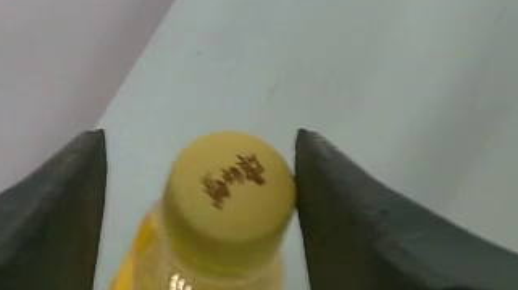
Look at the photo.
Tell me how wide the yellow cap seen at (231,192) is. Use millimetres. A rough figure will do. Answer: 28
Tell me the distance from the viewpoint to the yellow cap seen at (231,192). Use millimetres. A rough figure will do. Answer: 140
